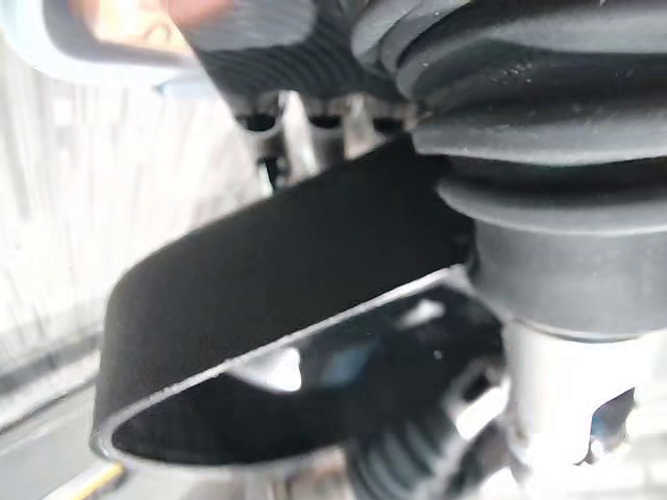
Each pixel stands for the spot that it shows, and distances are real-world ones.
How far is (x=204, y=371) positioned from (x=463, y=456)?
150 mm

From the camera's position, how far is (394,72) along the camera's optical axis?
0.068m

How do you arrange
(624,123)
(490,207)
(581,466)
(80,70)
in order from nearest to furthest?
1. (624,123)
2. (490,207)
3. (581,466)
4. (80,70)

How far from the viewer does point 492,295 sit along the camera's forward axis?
0.075 meters

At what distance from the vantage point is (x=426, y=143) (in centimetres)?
6.4

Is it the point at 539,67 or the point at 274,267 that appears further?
the point at 274,267

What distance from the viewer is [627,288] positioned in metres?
0.060

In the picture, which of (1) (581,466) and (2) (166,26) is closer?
(1) (581,466)

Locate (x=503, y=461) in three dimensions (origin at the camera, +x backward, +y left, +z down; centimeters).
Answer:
(-16.1, -8.2, 10.3)

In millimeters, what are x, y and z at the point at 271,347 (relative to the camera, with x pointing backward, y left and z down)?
(-79, 18, 22)

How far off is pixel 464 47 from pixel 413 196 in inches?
1.64

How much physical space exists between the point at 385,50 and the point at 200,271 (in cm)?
7.3

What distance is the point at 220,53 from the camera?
93mm

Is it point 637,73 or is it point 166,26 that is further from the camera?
point 166,26

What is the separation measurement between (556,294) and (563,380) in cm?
3.2

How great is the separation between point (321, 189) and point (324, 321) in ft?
0.134

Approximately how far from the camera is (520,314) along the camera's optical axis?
0.071 meters

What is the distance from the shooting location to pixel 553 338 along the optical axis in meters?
0.073

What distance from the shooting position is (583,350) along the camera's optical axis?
7.2 cm

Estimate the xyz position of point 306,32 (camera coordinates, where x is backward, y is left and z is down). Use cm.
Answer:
(-8.3, 0.9, -6.0)

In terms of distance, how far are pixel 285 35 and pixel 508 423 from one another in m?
0.158

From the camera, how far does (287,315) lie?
0.267ft

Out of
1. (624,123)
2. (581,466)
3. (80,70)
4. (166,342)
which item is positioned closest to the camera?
(624,123)
